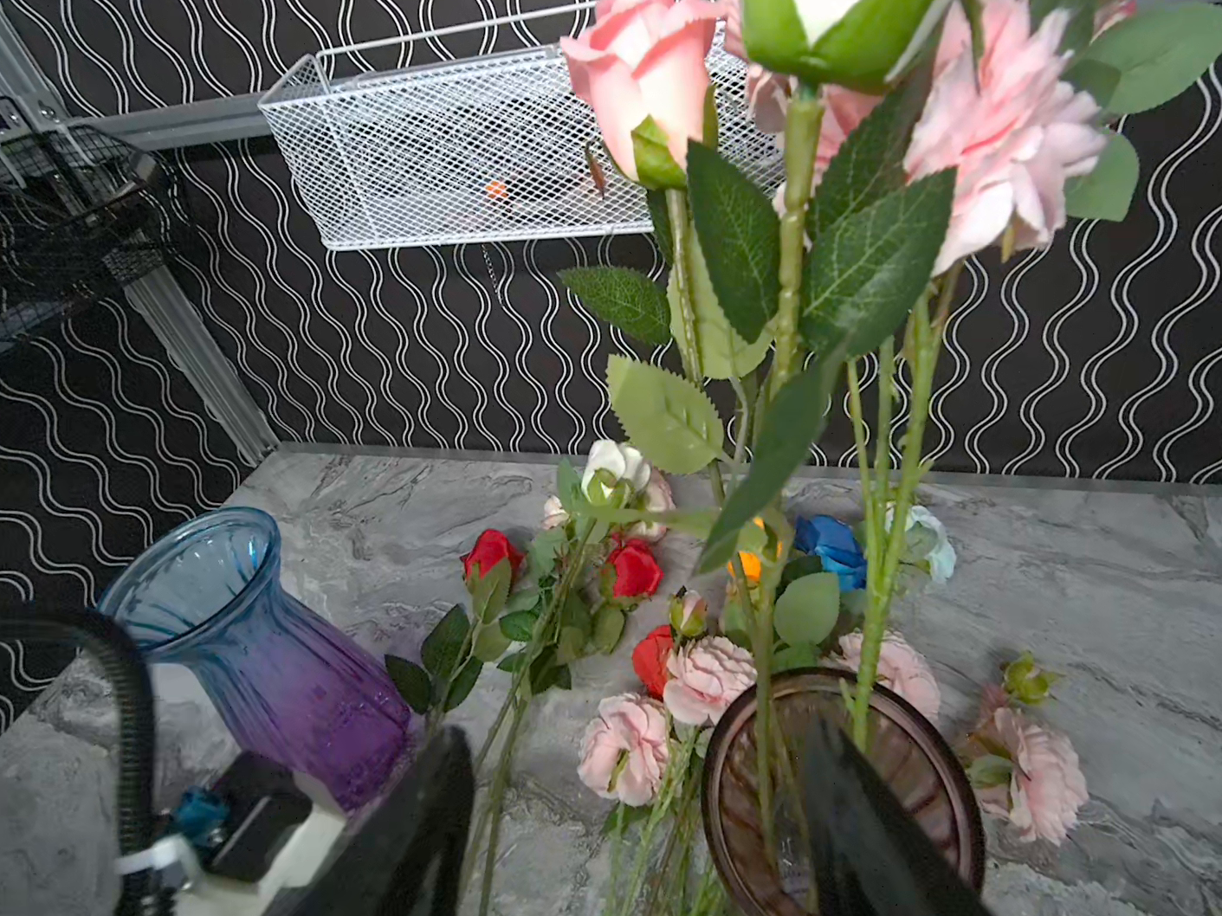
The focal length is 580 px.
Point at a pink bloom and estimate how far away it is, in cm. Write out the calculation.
Position in the image: (640, 58)
Opposite edges: (593, 107), (712, 38)
Span in pixels = sqrt((712 - 593)^2 + (107 - 38)^2) = 138 px
Real span: about 4.2 cm
Depth = focal length * real span / span in pixels = 580 * 4.2 / 138 = 17.7 cm
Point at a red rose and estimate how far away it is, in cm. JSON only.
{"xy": [651, 649], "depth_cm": 44.7}
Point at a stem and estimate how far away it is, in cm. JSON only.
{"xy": [807, 105], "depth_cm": 12.0}
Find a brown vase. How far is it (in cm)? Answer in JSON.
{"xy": [911, 757], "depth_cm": 22.7}
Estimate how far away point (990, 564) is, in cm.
51.7
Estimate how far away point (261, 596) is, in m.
0.34
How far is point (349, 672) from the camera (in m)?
0.42
